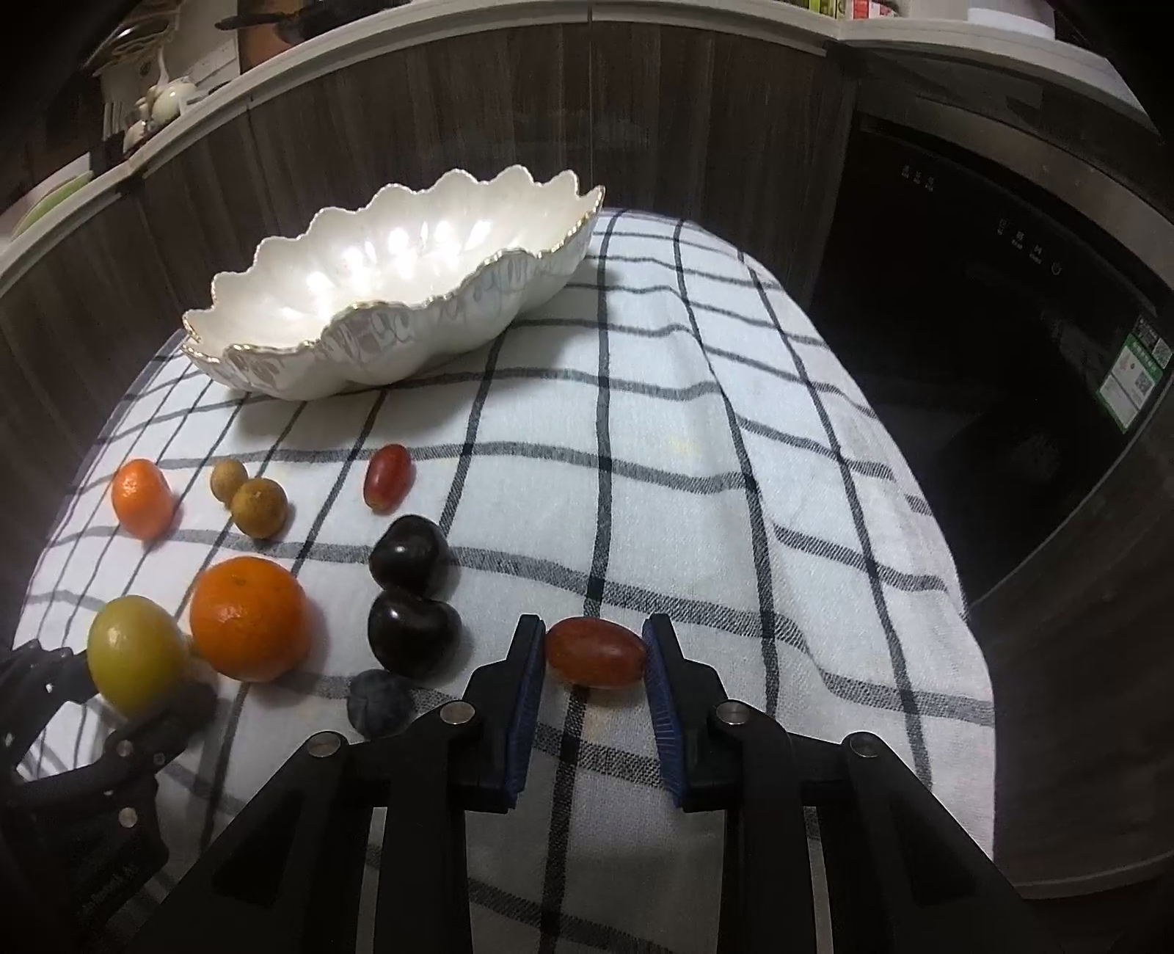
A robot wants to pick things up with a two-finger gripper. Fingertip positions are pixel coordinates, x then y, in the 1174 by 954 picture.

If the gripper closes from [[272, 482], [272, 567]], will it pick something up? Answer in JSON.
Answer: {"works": false, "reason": "blocked"}

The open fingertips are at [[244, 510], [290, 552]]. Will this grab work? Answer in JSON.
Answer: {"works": true}

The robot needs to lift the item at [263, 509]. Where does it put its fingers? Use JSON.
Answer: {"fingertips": [[231, 525], [318, 514]]}

